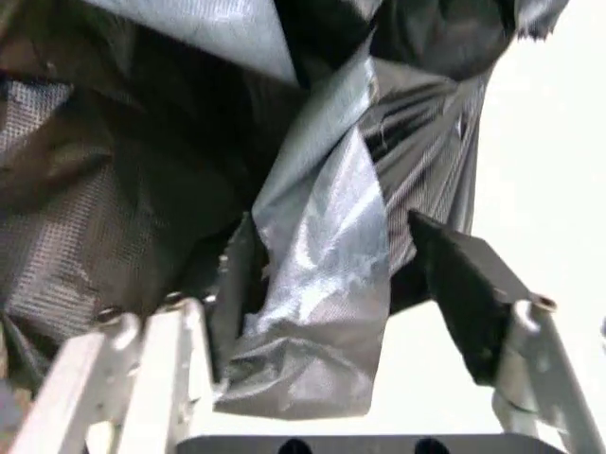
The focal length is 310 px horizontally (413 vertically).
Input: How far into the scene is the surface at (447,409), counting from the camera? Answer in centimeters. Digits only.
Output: 27.3
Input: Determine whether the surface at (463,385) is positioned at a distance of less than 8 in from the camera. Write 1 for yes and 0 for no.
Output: 0
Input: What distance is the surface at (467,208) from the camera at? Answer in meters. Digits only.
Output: 0.233
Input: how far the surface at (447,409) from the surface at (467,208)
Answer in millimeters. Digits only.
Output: 139
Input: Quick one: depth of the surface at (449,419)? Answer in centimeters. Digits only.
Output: 27.4
